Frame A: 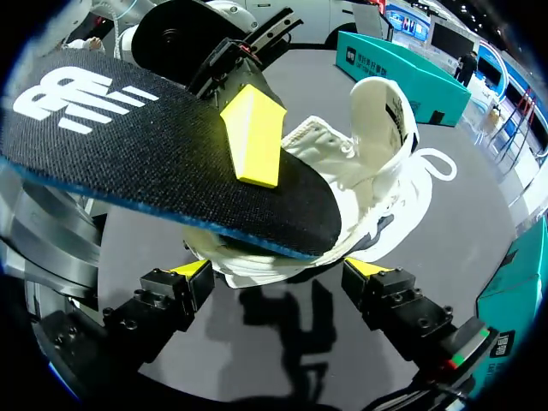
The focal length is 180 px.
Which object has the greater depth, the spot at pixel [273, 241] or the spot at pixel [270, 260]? The spot at pixel [270, 260]
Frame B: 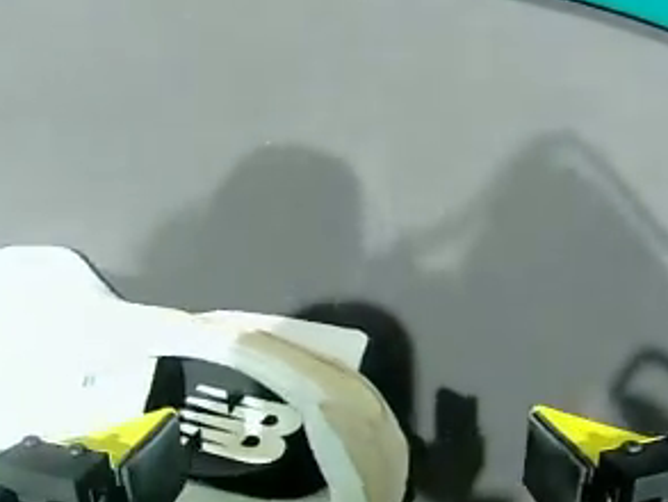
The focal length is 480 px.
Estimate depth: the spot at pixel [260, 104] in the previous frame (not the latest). 6.7 centimetres
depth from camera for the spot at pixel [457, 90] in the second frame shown 24.3 centimetres
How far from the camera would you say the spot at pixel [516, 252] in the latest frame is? 23.5 centimetres
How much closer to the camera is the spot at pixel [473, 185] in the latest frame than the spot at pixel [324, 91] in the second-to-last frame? 14.1 centimetres
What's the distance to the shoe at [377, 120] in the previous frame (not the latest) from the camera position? 10.5 centimetres
